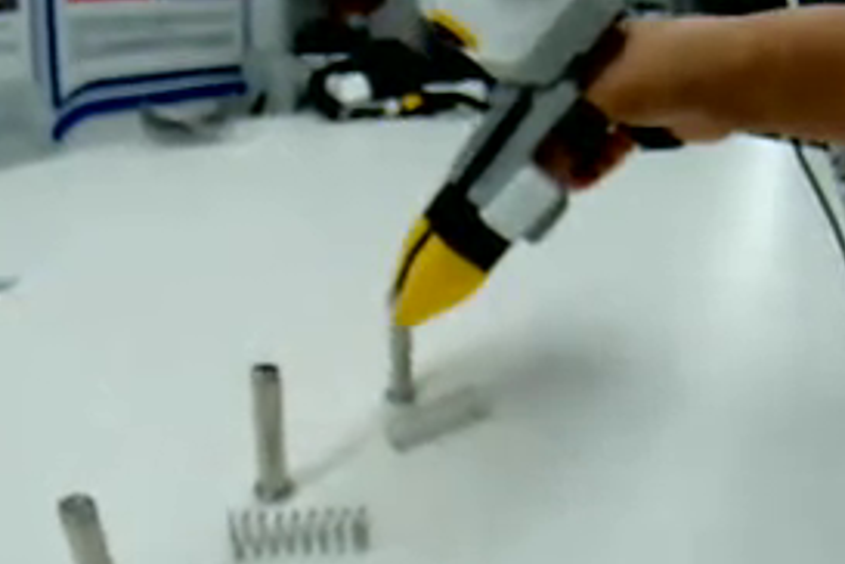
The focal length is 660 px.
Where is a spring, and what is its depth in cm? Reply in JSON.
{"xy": [261, 531], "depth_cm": 23.8}
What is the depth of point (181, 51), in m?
2.460
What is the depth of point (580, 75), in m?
0.245
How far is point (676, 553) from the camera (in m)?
0.215
